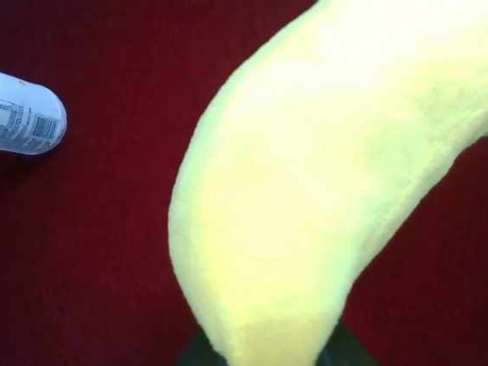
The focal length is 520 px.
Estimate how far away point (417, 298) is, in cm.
32.2
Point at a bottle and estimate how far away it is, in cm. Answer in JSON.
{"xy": [18, 111], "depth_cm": 32.2}
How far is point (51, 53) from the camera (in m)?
0.38
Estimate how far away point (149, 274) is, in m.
0.36
